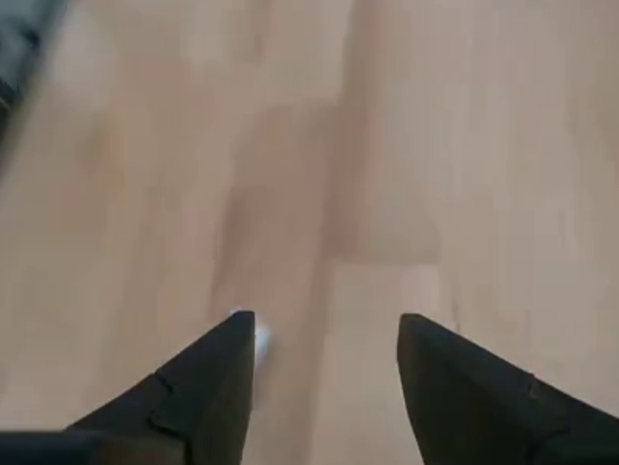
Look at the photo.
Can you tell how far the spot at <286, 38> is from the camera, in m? Roughly 0.259 m
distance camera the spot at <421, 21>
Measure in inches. Roughly 9.5 in
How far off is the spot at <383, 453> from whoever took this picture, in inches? Roughly 6.5 in
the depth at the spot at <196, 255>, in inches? Roughly 8.5 in
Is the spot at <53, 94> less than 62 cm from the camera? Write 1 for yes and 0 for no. 1
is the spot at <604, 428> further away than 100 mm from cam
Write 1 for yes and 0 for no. 0
